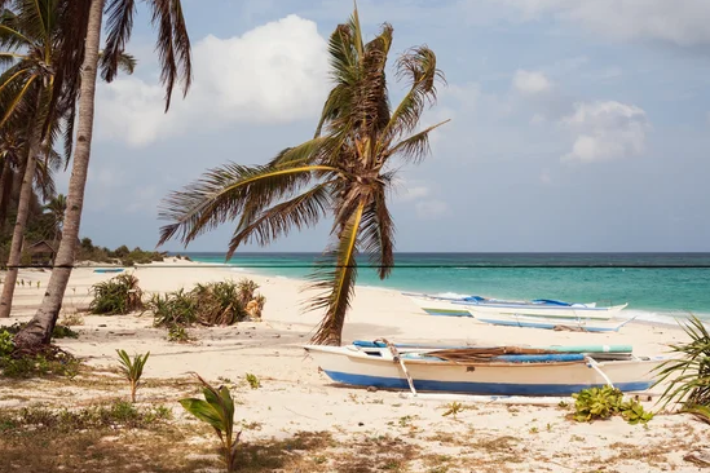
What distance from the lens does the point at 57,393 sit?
318 inches

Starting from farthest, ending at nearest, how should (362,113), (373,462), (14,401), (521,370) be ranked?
1. (362,113)
2. (521,370)
3. (14,401)
4. (373,462)

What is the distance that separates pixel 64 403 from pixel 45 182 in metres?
12.2

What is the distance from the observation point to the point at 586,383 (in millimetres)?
9268

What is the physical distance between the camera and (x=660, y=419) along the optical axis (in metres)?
6.86

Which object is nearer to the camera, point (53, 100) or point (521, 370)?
point (521, 370)

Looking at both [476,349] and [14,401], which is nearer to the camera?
[14,401]

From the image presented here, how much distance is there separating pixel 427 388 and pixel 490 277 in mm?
60463

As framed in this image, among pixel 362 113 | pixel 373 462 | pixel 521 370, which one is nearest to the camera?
pixel 373 462

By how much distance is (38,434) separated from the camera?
5.97 m

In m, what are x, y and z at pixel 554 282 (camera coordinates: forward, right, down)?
(57.77, 16.56, 3.81)

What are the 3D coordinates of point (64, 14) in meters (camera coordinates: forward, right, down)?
(11.81, -4.85, -3.70)

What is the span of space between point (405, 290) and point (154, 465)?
1600 inches

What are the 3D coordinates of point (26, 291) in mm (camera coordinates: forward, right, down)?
(27149, -12642, 2118)

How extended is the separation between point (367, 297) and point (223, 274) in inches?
564

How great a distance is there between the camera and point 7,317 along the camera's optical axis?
16293mm

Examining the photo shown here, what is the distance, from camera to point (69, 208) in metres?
10.6

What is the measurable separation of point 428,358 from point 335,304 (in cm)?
225

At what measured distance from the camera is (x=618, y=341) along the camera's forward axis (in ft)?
59.5

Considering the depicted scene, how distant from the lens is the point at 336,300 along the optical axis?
434 inches

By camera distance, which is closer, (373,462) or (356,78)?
(373,462)

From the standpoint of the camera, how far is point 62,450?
18.3ft

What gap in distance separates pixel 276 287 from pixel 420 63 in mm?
24062
